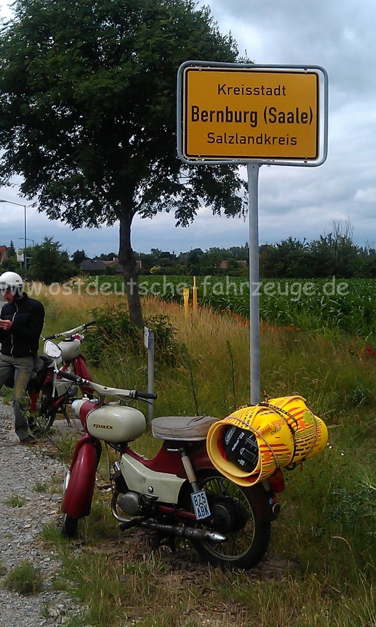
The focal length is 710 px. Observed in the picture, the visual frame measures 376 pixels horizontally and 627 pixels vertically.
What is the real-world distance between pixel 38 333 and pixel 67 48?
4.33 m

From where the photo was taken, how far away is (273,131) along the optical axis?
14.9ft

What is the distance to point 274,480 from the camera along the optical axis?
148 inches

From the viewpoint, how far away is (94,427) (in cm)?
446

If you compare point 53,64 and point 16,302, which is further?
point 53,64

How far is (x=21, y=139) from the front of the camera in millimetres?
10654

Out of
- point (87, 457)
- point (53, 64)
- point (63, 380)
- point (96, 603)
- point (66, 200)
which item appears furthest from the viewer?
point (66, 200)

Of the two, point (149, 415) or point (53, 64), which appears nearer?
point (149, 415)

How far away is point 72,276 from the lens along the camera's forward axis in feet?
143

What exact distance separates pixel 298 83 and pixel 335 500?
266 cm

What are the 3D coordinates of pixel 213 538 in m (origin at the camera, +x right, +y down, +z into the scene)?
(0.14, 1.22, 3.88)

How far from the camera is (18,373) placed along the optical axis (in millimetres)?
7234

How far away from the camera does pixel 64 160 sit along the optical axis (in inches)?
419

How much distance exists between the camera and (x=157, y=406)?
736 centimetres

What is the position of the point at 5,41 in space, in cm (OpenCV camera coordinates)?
(-260, -389, 991)

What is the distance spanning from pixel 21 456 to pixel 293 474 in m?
2.81

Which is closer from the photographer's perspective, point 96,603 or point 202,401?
point 96,603

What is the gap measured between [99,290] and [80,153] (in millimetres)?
18848

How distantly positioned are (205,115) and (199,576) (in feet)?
9.18

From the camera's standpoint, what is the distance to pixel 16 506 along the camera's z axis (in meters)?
5.25

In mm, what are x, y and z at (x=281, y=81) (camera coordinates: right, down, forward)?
(603, -1499, 4529)

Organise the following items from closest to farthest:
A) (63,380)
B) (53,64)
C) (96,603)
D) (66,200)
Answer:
1. (96,603)
2. (63,380)
3. (53,64)
4. (66,200)

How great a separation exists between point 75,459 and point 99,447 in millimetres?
169
